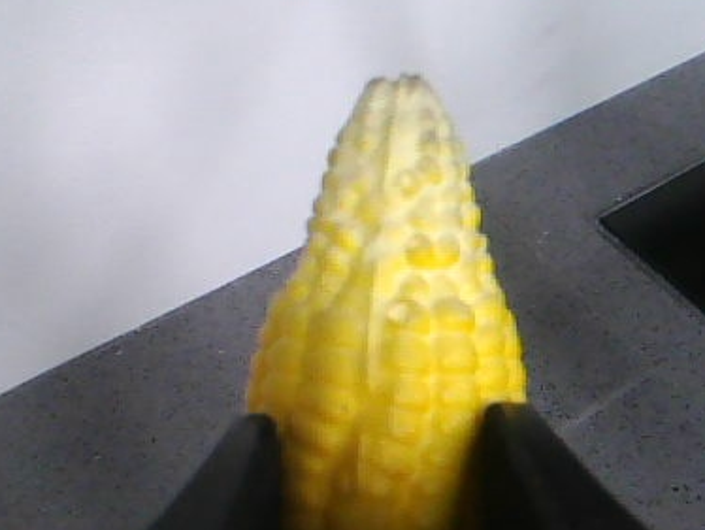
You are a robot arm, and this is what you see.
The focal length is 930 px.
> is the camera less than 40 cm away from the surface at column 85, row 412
No
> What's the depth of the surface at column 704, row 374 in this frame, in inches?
Approx. 24.0 in
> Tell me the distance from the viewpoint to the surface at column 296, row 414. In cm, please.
Approx. 10.8 cm
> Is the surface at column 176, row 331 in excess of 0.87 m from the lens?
No
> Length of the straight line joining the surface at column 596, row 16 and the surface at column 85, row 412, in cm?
Approx. 47.2 cm
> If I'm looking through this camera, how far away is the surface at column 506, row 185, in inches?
Approx. 28.6 in
